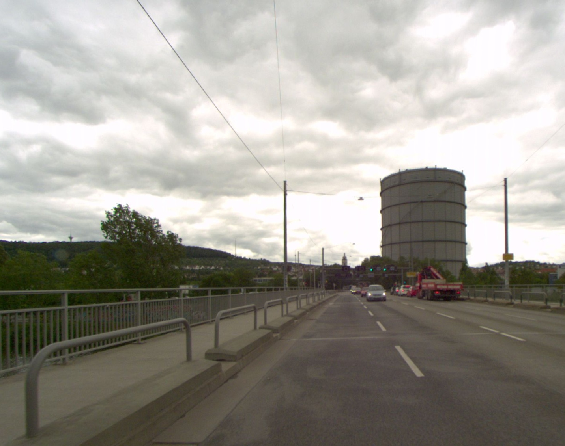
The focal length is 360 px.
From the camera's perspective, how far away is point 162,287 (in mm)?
80716

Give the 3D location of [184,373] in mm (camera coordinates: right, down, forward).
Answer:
(-1469, 2323, 5567)

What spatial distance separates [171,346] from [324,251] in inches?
2765

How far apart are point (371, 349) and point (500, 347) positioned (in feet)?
10.3

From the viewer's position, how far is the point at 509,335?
347 inches

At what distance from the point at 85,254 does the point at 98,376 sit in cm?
8811

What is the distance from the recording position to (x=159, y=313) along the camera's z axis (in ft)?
33.3

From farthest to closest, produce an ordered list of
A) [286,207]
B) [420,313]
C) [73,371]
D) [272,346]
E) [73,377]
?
[286,207]
[420,313]
[272,346]
[73,371]
[73,377]

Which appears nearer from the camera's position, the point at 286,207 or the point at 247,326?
the point at 247,326

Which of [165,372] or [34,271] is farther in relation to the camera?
[34,271]

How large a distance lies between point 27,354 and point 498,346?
30.3 feet

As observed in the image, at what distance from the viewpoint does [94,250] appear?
8488 centimetres

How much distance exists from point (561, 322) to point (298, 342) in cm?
1027

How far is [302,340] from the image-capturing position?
34.8 feet

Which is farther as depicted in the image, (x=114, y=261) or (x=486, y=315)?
(x=114, y=261)

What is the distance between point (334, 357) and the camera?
7817mm

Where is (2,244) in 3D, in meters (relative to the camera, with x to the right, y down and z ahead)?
(-58.45, 5.72, 89.79)

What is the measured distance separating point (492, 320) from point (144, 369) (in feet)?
40.4

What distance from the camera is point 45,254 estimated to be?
87100 millimetres

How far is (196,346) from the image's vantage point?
9035 millimetres

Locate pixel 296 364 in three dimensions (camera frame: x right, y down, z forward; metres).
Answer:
(0.32, 3.01, 7.35)

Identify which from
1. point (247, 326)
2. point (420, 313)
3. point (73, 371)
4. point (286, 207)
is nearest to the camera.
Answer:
point (73, 371)

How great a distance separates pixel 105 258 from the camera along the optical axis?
281 feet
